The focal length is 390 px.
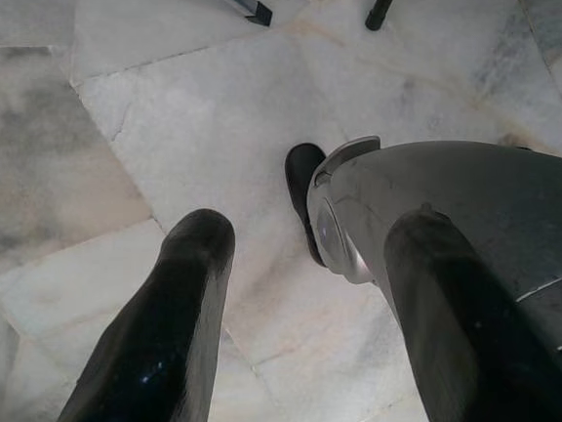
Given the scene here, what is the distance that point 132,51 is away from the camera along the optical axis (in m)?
0.557

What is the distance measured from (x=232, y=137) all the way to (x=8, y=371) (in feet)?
1.720

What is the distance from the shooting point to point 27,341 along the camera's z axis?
61.6cm

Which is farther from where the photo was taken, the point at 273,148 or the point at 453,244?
the point at 273,148

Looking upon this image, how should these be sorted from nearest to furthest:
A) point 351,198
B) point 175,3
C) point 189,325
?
point 189,325
point 351,198
point 175,3

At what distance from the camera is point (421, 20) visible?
1.854 feet

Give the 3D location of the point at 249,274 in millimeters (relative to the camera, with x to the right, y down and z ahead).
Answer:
(-49, 100, 612)

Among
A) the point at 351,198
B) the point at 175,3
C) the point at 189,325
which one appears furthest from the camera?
the point at 175,3

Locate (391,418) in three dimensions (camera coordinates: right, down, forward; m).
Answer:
(0.188, 0.351, 0.653)

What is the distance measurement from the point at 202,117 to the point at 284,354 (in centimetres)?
39.0

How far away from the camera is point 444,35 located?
1.870ft

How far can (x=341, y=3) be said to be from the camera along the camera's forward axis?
1.831ft

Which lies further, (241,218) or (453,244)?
(241,218)

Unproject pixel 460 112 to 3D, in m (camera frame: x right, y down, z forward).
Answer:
(0.267, -0.146, 0.588)

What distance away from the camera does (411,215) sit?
0.317 feet

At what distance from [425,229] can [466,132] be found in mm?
574

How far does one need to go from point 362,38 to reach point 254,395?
0.578m

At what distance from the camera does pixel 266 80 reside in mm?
571

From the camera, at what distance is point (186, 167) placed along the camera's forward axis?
1.914 feet

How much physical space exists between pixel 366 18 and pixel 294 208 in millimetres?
291

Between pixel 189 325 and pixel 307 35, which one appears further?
pixel 307 35

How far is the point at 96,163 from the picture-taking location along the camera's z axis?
578 millimetres

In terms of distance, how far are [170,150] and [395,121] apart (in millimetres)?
335
